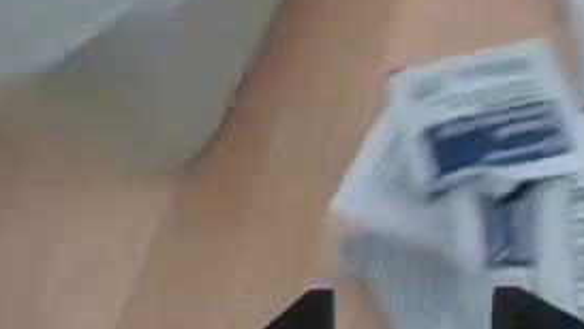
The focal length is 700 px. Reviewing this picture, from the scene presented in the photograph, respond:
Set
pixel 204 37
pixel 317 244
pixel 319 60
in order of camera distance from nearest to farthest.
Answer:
1. pixel 204 37
2. pixel 317 244
3. pixel 319 60

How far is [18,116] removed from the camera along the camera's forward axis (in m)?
0.17

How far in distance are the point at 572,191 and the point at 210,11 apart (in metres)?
0.10

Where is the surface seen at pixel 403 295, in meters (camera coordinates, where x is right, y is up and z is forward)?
(0.028, -0.033, 0.172)

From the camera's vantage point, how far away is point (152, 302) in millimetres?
195

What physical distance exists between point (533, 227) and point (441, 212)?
2.4 centimetres

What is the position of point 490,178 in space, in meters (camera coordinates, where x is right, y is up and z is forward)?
(0.052, -0.004, 0.177)

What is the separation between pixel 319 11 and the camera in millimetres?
218

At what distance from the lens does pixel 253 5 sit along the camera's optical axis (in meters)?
0.19

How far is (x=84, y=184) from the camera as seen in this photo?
0.21m

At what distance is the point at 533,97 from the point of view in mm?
188

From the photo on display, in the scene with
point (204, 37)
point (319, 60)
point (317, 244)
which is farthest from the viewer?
point (319, 60)

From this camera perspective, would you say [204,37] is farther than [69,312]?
No

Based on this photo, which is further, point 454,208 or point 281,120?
point 281,120

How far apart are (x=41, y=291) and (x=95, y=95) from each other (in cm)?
7.8

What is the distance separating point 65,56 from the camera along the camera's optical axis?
0.13 m

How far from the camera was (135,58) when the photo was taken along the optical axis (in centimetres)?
14.9

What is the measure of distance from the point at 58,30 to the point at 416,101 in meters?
0.12

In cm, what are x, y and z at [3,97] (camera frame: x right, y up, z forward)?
(-6.1, 1.4, 15.2)

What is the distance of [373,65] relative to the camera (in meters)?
0.21

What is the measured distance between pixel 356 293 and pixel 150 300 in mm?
57

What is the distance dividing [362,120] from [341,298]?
0.05 meters
